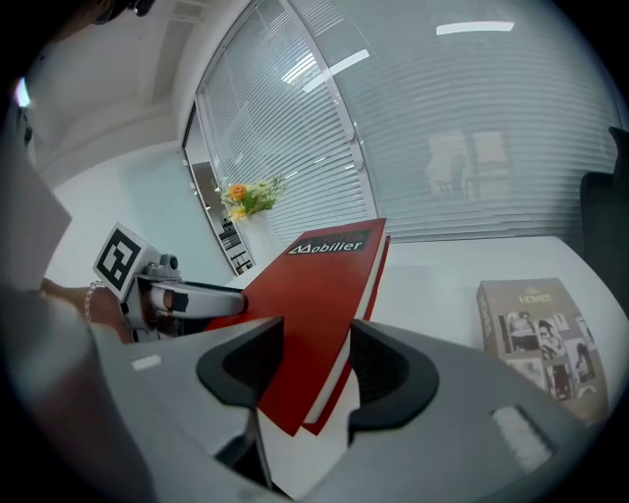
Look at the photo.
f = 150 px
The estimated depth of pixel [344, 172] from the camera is 48.8 centimetres.
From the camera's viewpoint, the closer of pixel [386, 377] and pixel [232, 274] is pixel [386, 377].
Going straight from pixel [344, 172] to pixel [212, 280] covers 204.6 centimetres.
